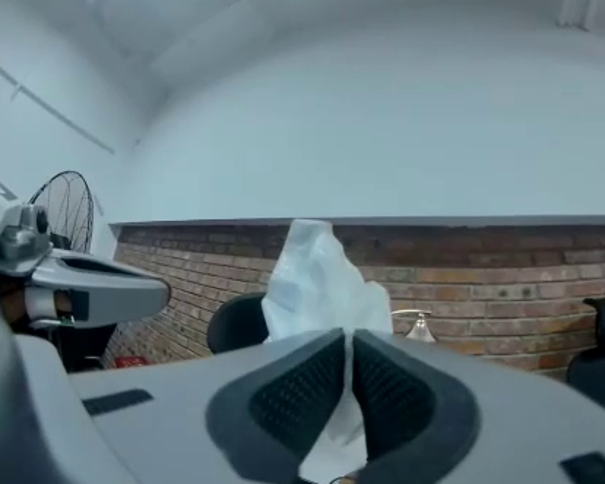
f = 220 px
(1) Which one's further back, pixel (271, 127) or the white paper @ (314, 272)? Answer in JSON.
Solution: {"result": "pixel (271, 127)"}
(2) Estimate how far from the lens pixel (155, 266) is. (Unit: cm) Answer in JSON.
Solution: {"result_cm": 145.0}
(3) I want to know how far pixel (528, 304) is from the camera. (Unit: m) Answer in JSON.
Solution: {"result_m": 0.469}
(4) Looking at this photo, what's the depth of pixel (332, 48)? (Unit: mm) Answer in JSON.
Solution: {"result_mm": 1046}
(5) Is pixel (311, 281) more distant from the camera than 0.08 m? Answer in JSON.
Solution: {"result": true}
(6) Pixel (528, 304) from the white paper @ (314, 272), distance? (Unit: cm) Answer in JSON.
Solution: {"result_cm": 79.6}
